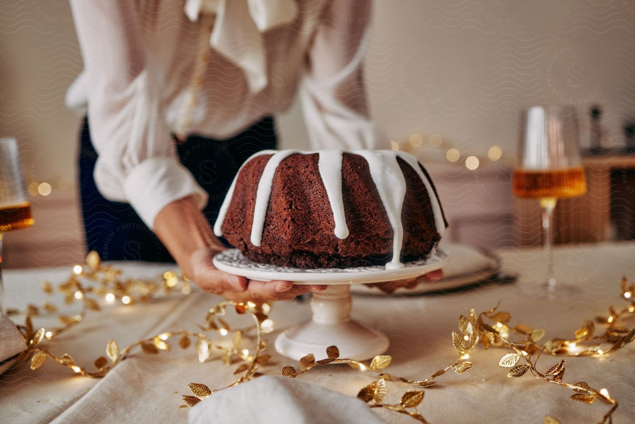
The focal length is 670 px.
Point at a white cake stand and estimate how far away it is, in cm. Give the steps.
Pixel: (328, 302)
Opposite edges: (214, 264), (442, 266)
Span in the image = √((442 - 214)² + (266 - 264)²) = 228 px
Physical span ≈ 23.9 cm
Distance from the camera = focal length × physical span / span in the image = 670 × 23.9 / 228 = 70.2 cm
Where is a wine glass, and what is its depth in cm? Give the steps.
Pixel: (549, 173)
Opposite edges: (549, 106), (553, 297)
Span in the image = √((553 - 549)² + (297 - 106)²) = 191 px
Physical span ≈ 26.8 cm
Distance from the camera = focal length × physical span / span in the image = 670 × 26.8 / 191 = 94.0 cm
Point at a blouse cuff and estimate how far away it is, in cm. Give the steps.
Pixel: (160, 187)
Opposite edges: (124, 191), (197, 184)
Span in the image = √((197 - 124)² + (191 - 184)²) = 73 px
Physical span ≈ 9.0 cm
Distance from the camera = focal length × physical span / span in the image = 670 × 9.0 / 73 = 82.6 cm
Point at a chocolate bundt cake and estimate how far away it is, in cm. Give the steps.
Pixel: (332, 209)
Opposite edges: (222, 207), (441, 209)
Span in the image = √((441 - 222)² + (209 - 207)²) = 219 px
Physical span ≈ 21.6 cm
Distance from the camera = focal length × physical span / span in the image = 670 × 21.6 / 219 = 66.1 cm
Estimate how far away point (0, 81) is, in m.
0.84
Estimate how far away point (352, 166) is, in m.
0.66
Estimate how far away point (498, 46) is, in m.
0.95
